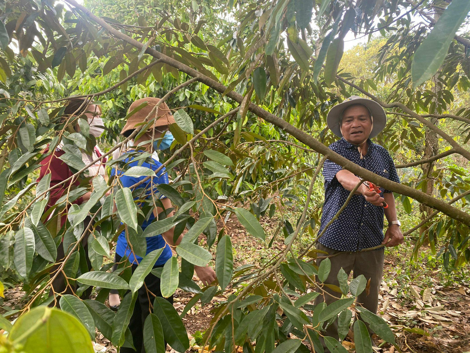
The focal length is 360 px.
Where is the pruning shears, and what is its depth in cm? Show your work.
Position in the image: (375, 189)
Endpoints: (367, 181), (387, 206)
Size in the image = sqrt((387 - 367)**2 + (206 - 181)**2) = 32 px
True size ~ 17.3 cm
Depth = focal length * true size / size in the image = 360 * 17.3 / 32 = 194.6 cm
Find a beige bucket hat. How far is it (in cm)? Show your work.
Position in the image: (357, 100)
Endpoints: (326, 115), (386, 115)
Size in the image = 386 - 326 = 60 px
True size ~ 38.9 cm
Depth = focal length * true size / size in the image = 360 * 38.9 / 60 = 233.4 cm
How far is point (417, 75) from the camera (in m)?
0.806
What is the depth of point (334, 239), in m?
2.296
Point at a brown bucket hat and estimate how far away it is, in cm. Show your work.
Position in the image: (145, 111)
Endpoints: (127, 118), (170, 110)
Size in the image = sqrt((170 - 127)**2 + (118 - 110)**2) = 44 px
True size ~ 24.1 cm
Depth = focal length * true size / size in the image = 360 * 24.1 / 44 = 197.2 cm
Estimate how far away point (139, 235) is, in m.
1.154
